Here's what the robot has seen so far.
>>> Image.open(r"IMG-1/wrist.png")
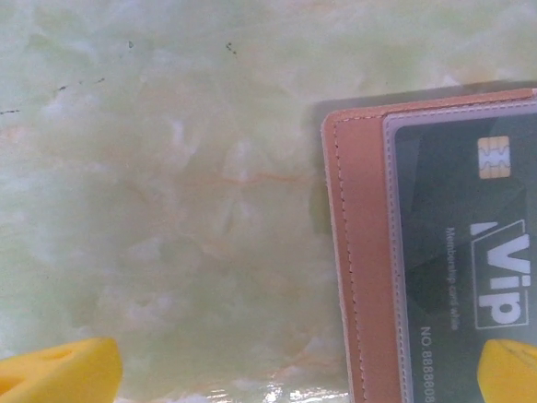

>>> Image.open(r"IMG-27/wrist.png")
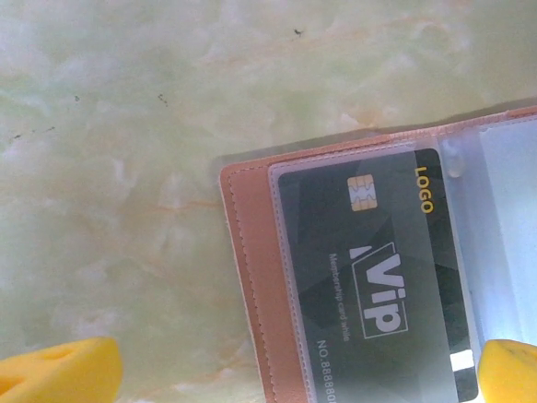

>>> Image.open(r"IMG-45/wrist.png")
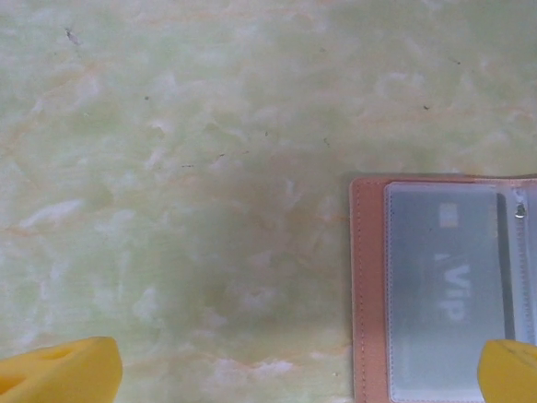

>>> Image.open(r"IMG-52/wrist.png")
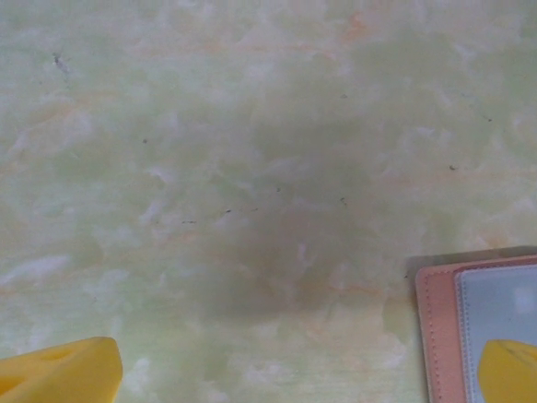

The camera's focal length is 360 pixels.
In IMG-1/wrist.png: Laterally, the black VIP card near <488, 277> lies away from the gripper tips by 5.3 centimetres to the right.
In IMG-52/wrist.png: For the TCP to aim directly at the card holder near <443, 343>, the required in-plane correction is 6.3 centimetres to the right and 5.0 centimetres down.
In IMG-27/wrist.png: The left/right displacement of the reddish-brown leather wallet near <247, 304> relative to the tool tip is 1.8 centimetres to the left.
